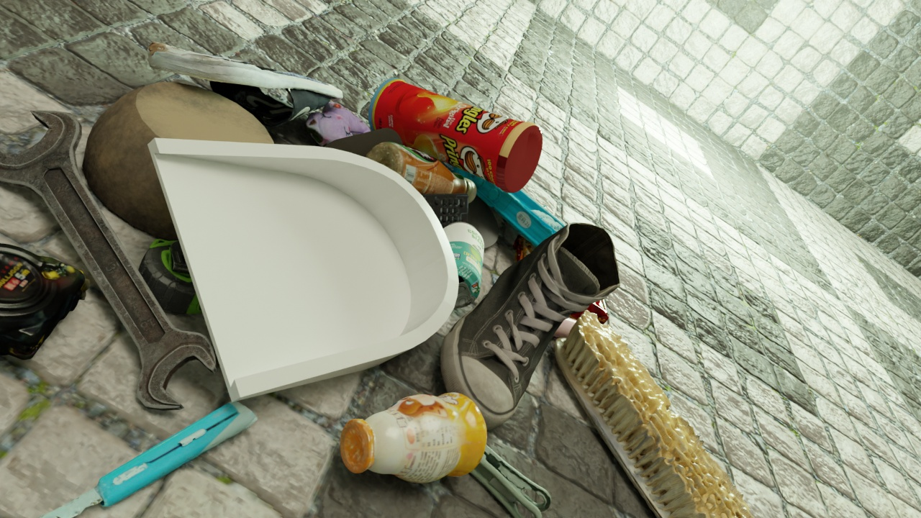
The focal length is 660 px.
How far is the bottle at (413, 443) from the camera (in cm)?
47.8
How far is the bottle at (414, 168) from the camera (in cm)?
77.1
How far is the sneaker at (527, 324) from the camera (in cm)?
61.6
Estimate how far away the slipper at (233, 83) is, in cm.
69.5
